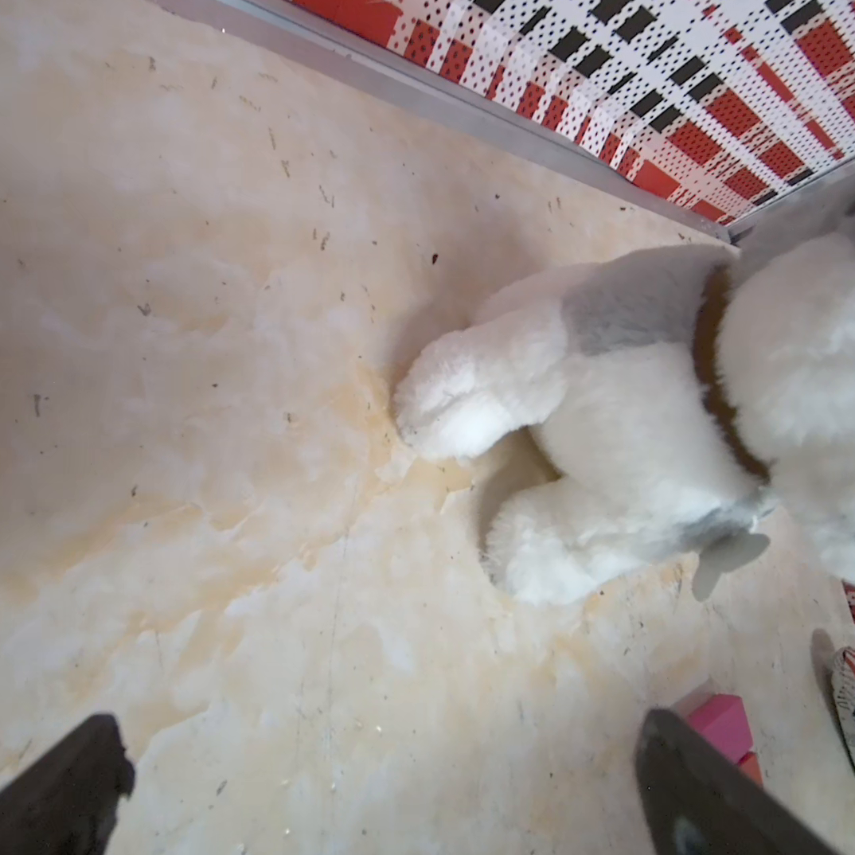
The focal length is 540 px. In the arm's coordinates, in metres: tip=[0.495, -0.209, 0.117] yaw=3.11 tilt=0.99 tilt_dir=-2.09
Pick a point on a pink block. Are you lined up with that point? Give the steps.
Pink block: pixel (721, 722)
Going straight down, the gripper lands at: (194, 702)
Offset right in the image ≈ 0.312 m
Offset up in the image ≈ -0.023 m
Image right, in the arm's axes = (cos(yaw), sin(yaw)) = (cos(3.11), sin(3.11)) = (-1.000, 0.032)
Image up, in the arm's axes = (-sin(yaw), cos(yaw)) = (-0.032, -1.000)
Move = offset right × image right + offset up × image up = 0.312 × (-1.000, 0.032) + (-0.023) × (-0.032, -1.000) = (-0.311, 0.033) m
New position = tip + move = (0.495, -0.209) + (-0.311, 0.033) = (0.184, -0.176) m
Length of the move = √((-0.311)² + 0.033²) = 0.313 m
Lined up (within 0.02 m)? 0.313 ≥ 0.02, so no
